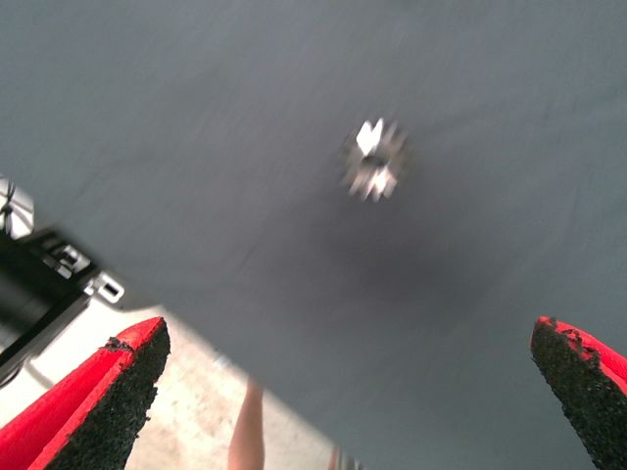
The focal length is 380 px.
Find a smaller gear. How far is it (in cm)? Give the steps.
Position in the image: (375, 149)
Endpoints: (374, 201), (377, 121)
Apparent size = sqrt((377 - 374)^2 + (201 - 121)^2) = 80 px
Physical size ≈ 5.1 cm
Distance from the camera = focal length * physical size / apparent size = 380 * 5.1 / 80 = 24.2 cm
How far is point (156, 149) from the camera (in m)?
0.249
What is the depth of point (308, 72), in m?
0.219
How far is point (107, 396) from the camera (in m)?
0.070
